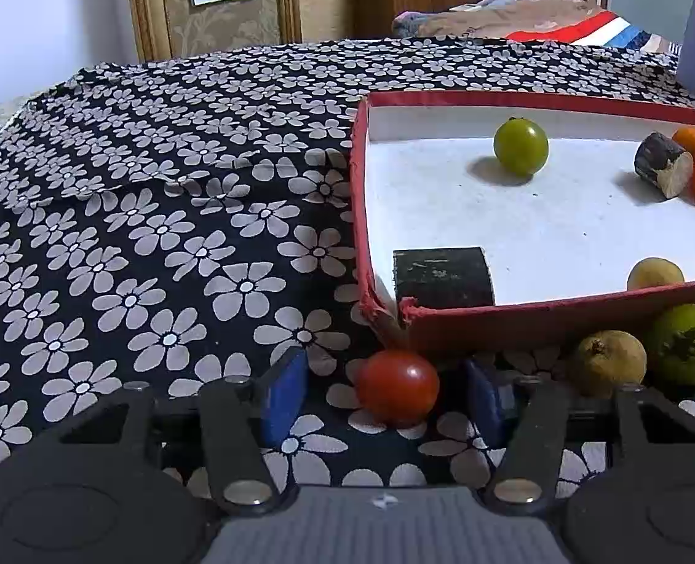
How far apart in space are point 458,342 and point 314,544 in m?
0.11

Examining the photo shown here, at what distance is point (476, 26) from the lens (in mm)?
975

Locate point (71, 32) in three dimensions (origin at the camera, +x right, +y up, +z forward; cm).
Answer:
(-56.8, 48.0, 70.1)

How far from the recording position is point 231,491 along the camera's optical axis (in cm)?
6.4

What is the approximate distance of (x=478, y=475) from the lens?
5.01 inches

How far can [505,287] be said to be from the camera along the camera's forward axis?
0.20 metres

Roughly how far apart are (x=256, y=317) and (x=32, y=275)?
15.0 cm

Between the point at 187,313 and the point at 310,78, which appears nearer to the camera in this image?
the point at 187,313

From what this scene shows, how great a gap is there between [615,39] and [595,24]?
0.341 feet

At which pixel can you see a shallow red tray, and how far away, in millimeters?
(622, 311), 146 millimeters

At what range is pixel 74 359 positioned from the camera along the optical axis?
0.17 metres

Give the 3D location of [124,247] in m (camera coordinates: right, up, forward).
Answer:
(-0.125, 0.017, 0.236)

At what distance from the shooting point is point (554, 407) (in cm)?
8.5

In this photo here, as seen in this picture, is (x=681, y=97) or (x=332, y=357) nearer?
(x=332, y=357)

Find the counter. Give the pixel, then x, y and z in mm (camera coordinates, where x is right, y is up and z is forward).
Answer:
(130, 219), at (-132, 36, 257)

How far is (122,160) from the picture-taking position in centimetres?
32.4

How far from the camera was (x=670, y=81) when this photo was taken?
18.13 inches

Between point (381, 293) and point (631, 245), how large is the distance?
5.92 inches

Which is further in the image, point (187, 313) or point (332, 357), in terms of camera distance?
point (187, 313)

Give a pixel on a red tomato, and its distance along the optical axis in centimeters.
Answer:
(398, 386), 14.4 centimeters
